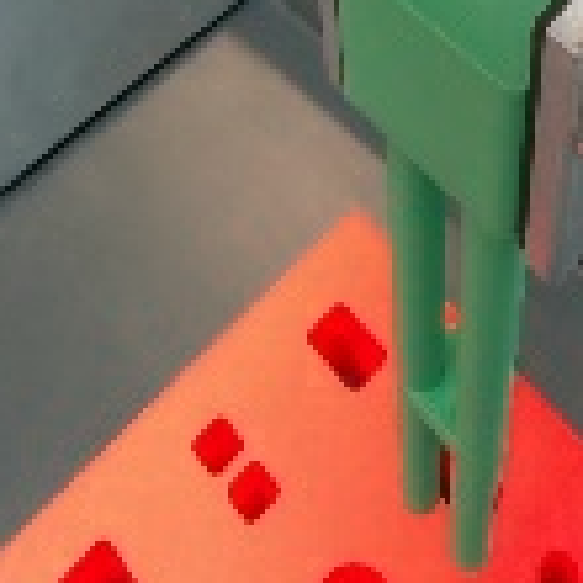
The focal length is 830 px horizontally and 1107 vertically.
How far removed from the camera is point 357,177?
1.650 feet

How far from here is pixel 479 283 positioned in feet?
0.49

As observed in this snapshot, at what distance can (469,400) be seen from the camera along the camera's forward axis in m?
0.17

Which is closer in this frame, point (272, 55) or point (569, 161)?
point (569, 161)

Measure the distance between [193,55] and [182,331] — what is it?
0.548 ft

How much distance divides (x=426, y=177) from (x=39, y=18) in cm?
43.0

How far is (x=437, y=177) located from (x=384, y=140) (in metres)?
0.38

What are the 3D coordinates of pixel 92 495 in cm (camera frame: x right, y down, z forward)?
(-8.4, 6.6, 37.3)

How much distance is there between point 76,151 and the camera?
0.53 meters

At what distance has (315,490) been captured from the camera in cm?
36.2

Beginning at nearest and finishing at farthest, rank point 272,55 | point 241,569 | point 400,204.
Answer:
point 400,204
point 241,569
point 272,55

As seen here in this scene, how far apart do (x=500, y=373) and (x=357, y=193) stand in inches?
13.29

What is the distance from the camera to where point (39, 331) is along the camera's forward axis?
18.66 inches

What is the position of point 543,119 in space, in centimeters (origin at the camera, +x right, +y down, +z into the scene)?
(3.5, -1.8, 11.2)

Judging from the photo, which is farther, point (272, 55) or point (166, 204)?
point (272, 55)

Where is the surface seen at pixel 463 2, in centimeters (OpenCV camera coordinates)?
(2.6, -3.2, 12.1)

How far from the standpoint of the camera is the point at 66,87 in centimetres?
53.4

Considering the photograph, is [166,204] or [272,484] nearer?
[272,484]

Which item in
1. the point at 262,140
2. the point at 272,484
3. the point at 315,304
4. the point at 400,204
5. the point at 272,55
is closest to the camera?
the point at 400,204

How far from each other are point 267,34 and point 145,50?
0.261 ft

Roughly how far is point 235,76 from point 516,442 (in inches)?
11.06

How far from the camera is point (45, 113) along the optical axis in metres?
0.53

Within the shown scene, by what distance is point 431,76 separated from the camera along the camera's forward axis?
124 millimetres
